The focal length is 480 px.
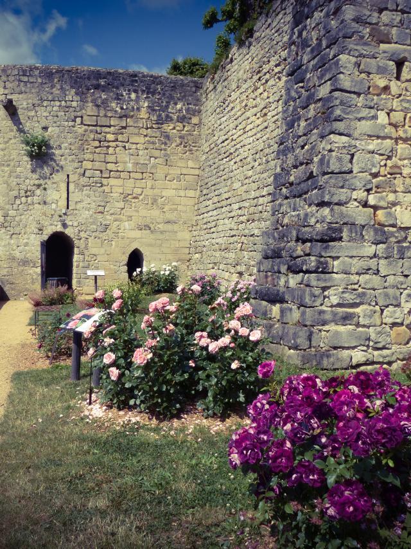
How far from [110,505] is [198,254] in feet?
39.4

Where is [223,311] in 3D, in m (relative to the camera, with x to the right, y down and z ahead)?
(0.21, 0.42, 5.45)

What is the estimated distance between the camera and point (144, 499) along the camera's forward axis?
10.8ft

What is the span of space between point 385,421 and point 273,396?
2.62ft

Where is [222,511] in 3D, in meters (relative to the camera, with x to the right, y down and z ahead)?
(0.11, 1.55, 3.14)

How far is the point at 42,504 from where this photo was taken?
3238 millimetres

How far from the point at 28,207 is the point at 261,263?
1042 cm

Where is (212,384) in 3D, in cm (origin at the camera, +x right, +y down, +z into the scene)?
(7, 107, 468)

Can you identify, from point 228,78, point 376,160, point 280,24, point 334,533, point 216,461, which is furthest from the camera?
point 228,78

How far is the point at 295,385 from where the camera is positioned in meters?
2.97

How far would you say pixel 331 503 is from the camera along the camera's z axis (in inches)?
93.4

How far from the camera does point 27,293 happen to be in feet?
49.2

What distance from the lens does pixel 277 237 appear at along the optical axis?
6477mm

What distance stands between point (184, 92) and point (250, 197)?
18.6 feet

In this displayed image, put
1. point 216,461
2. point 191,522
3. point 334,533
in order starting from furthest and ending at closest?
point 216,461, point 191,522, point 334,533

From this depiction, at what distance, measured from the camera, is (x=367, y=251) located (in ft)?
18.4

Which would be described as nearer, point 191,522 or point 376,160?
point 191,522

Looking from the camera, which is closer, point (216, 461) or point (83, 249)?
point (216, 461)

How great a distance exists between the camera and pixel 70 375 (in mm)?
6605

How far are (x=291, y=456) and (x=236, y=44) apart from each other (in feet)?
39.6

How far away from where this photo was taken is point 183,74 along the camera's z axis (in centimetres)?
2255

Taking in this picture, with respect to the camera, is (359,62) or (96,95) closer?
(359,62)

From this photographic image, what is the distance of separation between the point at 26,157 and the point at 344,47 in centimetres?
1167
